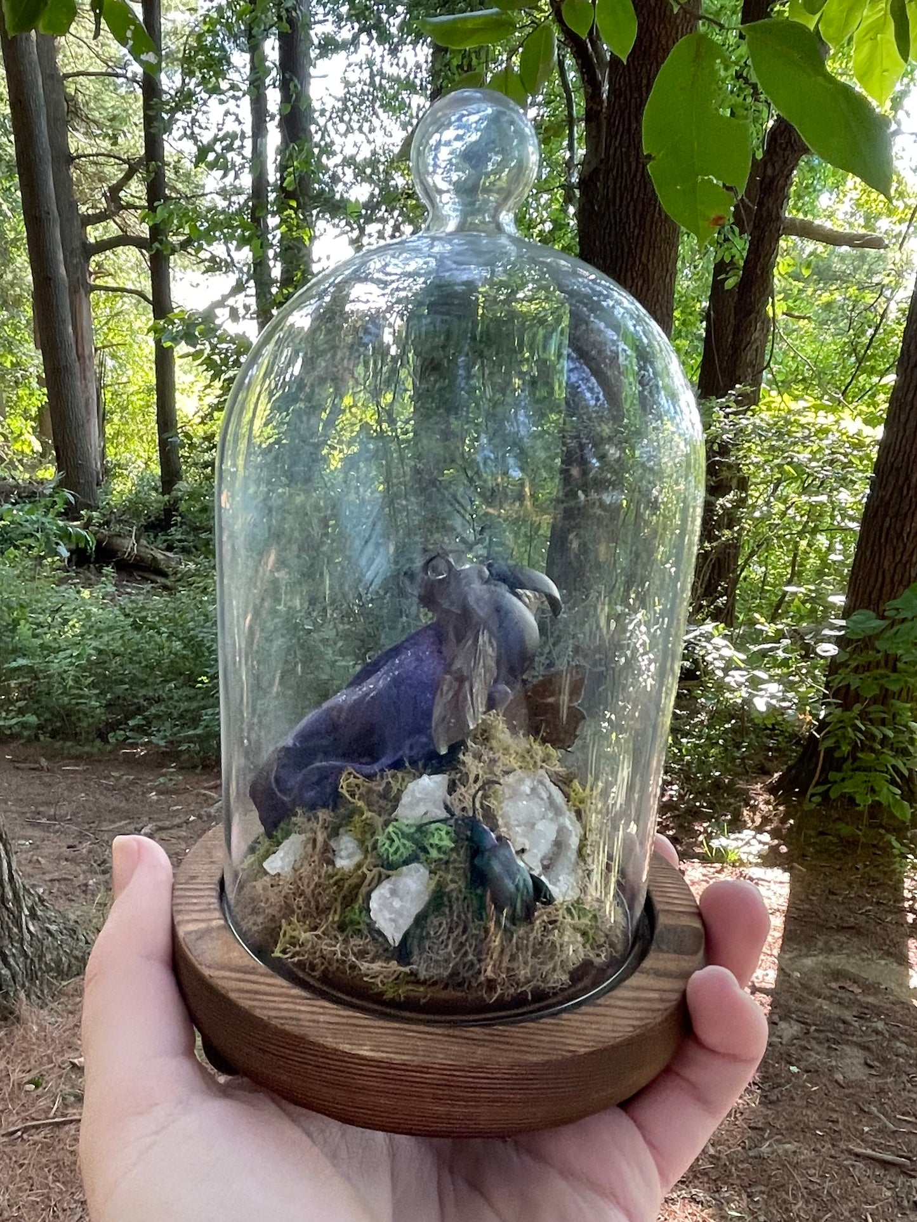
What's the camera's distance to the glass dome? Looks like 10.3 inches.
Judging by the image, how wide do you think the white quartz crystal @ 542,830 is? I'd say 0.6 inches.
What size is the glass dome along its longest edge? It measures roughly 8.4 inches.
Guess the length of the white quartz crystal @ 542,830. Somewhere around 1.2 inches.
Give me the longest visible dimension of the stained wood base @ 431,1052. 3.5 inches end to end.
Would you mind estimating how wide the preserved moss clump is? 3.0 inches
Which is farther out, the stained wood base @ 431,1052 or the white quartz crystal @ 542,830? The white quartz crystal, it's more distant.
